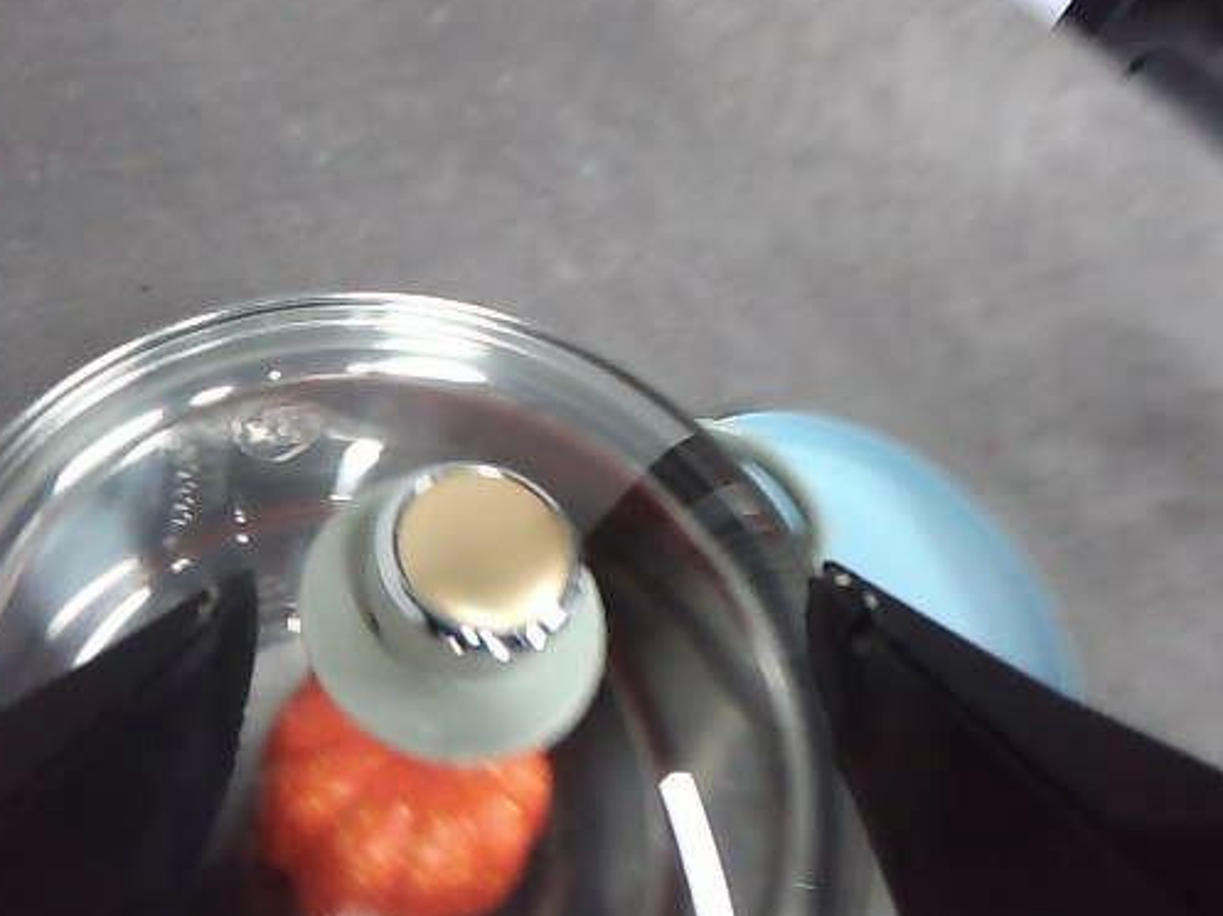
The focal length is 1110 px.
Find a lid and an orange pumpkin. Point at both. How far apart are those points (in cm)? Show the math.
Lid: pixel (569, 542), depth ≈ 24.9 cm
Orange pumpkin: pixel (399, 845), depth ≈ 26.9 cm
Difference in the image plane ≈ 8.5 cm
Depth difference = 26.9 - 24.9 = 2.0 cm
Total distance = √(difference in the image plane² + depth difference²) = √(8.5² + 2.0²) = 8.7 cm
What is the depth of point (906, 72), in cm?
83.0
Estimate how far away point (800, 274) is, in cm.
64.3
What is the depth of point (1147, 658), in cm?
53.2
